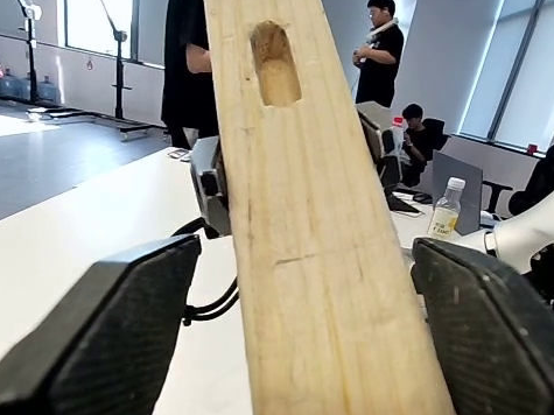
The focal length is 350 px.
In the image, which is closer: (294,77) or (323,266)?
(323,266)

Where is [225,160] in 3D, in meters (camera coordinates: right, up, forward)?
(-0.014, 0.013, 0.101)

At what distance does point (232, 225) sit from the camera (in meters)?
0.092

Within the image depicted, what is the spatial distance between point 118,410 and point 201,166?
0.068 m

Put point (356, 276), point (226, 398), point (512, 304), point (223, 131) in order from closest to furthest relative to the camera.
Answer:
point (512, 304), point (356, 276), point (223, 131), point (226, 398)

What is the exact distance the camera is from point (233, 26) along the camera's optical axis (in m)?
0.126

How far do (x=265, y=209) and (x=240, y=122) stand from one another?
28 millimetres

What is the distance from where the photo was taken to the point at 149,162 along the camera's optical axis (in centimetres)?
126.6

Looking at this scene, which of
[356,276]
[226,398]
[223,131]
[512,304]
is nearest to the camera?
[512,304]

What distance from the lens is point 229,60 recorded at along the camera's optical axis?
0.388 ft

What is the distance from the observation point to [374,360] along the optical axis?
7.0 cm

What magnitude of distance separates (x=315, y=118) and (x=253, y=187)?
0.088ft

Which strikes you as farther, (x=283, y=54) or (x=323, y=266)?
(x=283, y=54)

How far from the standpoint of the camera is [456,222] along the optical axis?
96.0 centimetres

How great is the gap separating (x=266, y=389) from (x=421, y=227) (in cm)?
110.3

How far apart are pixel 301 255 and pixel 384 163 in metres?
0.051

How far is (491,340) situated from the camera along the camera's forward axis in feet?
0.185

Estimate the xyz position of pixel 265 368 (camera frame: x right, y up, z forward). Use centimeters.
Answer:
(-0.2, -3.4, 7.2)

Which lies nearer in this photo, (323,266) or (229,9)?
(323,266)

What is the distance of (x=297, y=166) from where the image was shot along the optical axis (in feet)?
0.313

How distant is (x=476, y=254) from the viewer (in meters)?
0.077

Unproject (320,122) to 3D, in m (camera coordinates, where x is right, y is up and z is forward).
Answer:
(0.012, 0.024, 0.100)
